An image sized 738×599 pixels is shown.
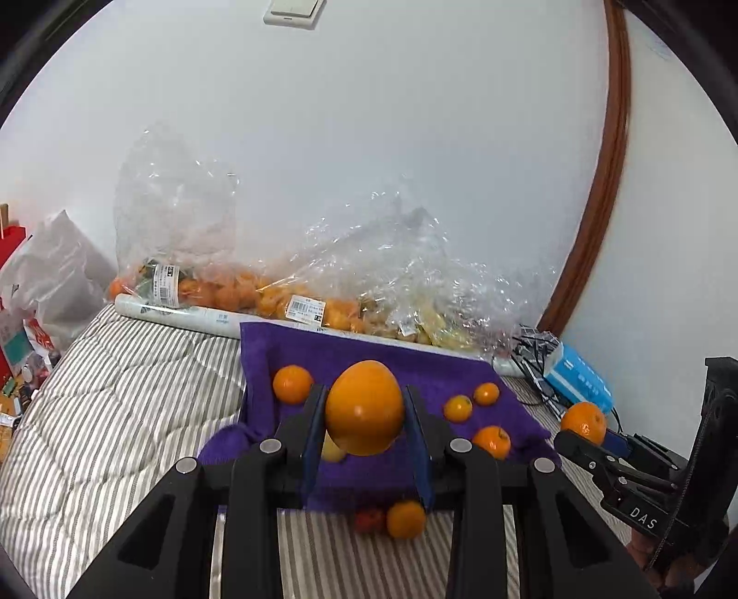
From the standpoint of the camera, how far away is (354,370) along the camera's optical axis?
11.4cm

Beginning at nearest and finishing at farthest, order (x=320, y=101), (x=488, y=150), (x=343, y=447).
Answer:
(x=343, y=447), (x=320, y=101), (x=488, y=150)

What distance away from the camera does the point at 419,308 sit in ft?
1.440

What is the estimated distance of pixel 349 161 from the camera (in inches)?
15.63

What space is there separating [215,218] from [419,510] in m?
0.370

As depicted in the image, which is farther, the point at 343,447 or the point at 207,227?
the point at 207,227

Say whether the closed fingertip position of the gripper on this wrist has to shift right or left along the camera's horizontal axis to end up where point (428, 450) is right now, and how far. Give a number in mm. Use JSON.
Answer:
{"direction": "right", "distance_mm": 20}

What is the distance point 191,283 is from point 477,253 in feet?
1.705

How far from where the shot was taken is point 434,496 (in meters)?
0.065

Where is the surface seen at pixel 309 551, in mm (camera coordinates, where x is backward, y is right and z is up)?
(-151, -39, -167)

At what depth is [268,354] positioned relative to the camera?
290 millimetres

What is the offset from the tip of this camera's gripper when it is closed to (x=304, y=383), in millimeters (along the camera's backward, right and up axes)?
(-140, -58, -28)

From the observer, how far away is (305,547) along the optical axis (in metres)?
0.153

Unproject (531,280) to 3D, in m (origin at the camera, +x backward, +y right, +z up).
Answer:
(-0.609, 0.418, 0.098)

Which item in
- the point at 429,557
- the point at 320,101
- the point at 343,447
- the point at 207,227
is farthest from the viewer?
the point at 320,101

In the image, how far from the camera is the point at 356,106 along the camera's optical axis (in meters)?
0.352

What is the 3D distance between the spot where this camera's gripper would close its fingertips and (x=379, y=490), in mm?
104

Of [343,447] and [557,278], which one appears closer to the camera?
[343,447]

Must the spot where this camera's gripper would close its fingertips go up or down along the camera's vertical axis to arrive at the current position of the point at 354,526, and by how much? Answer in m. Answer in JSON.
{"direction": "down", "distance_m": 0.126}

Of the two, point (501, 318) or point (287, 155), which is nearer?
point (287, 155)

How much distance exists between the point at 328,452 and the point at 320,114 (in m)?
0.449

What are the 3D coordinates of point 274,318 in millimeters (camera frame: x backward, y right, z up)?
(-406, -131, 2)

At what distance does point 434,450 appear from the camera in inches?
2.99

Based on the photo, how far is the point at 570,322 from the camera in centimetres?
62.8

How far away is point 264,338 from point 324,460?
0.150 meters

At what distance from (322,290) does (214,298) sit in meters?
0.166

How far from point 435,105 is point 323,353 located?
442 millimetres
